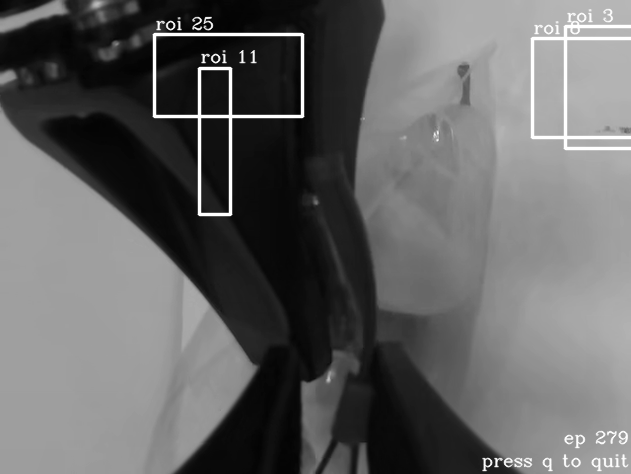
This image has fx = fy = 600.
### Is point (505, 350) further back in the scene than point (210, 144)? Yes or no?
yes

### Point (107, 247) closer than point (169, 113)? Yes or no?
no

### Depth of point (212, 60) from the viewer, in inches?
about 2.8 inches

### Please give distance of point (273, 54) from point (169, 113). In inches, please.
about 0.6 inches

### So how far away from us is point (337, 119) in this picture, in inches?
about 3.5 inches

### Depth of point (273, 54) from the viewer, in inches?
about 3.1 inches

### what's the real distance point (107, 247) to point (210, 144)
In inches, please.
about 16.5 inches

